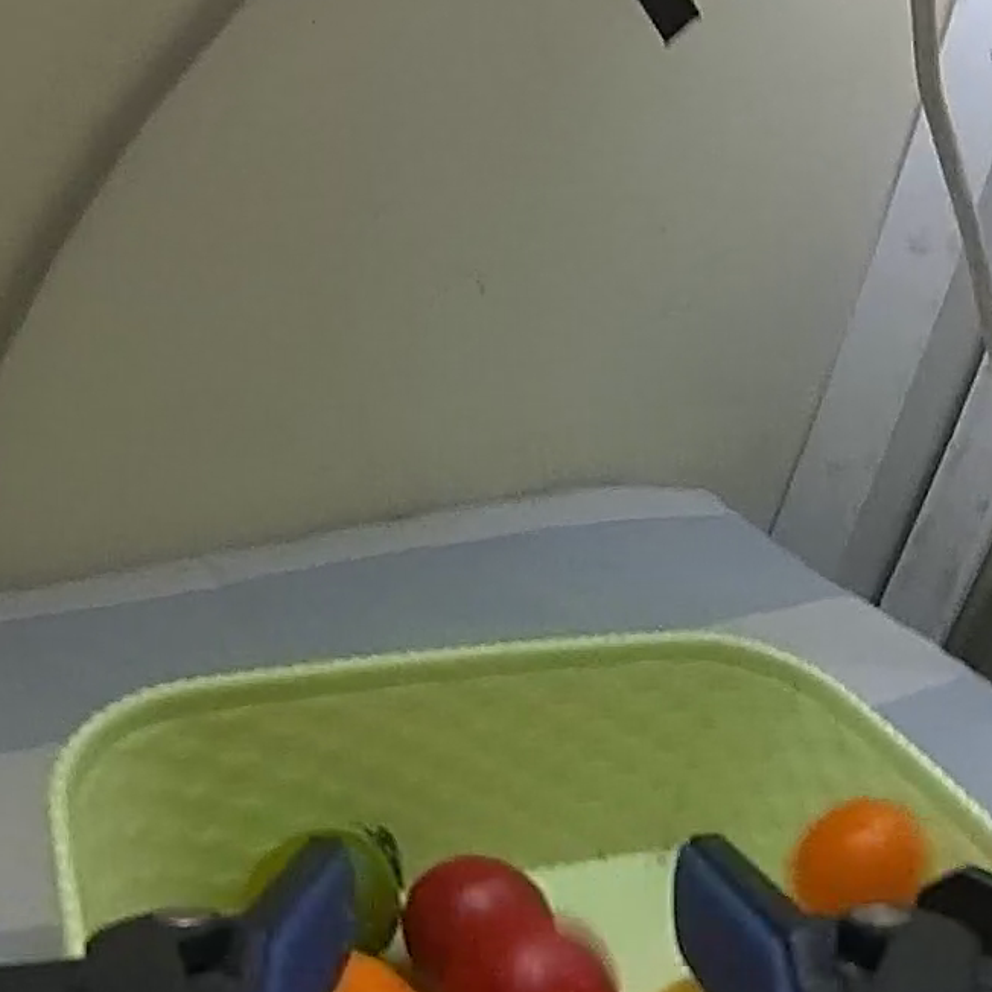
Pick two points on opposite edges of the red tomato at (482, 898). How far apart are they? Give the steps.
Actual size ≈ 2.4 cm
Edges: (405, 940), (525, 876)
Size in pixels = √((525 − 405)² + (940 − 876)²) = 136 px
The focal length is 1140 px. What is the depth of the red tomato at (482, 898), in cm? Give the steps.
Depth = focal length × actual size / size in pixels = 1140 × 2.4 / 136 = 20.1 cm
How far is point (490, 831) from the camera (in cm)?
24.1
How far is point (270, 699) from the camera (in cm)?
20.6
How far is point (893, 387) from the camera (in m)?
0.48
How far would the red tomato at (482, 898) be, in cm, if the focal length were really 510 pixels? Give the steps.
Depth = focal length × actual size / size in pixels = 510 × 2.4 / 136 = 9.0 cm
